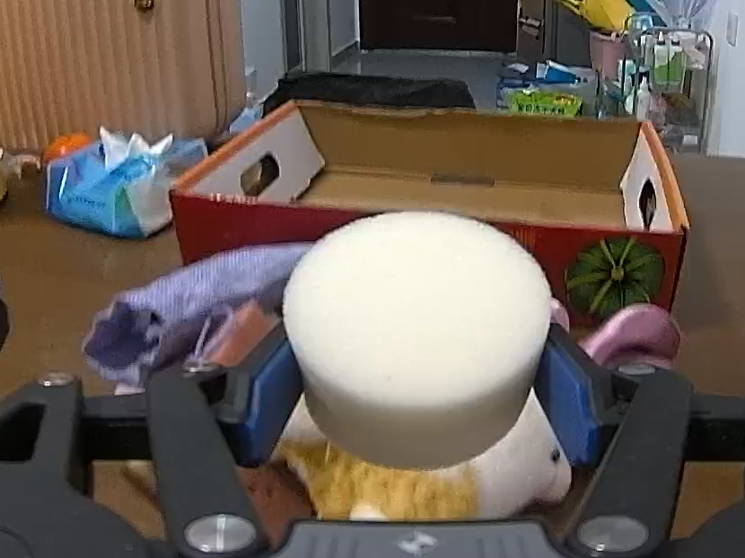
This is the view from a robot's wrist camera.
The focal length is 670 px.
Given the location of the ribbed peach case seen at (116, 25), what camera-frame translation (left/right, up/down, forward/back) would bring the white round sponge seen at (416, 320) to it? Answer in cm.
30 left / 18 up / 48 forward
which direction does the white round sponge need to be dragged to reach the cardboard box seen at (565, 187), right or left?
right
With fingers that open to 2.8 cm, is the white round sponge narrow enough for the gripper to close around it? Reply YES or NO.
NO
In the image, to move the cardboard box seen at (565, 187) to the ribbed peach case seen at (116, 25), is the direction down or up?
up
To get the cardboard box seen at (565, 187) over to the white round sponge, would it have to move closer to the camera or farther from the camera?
closer
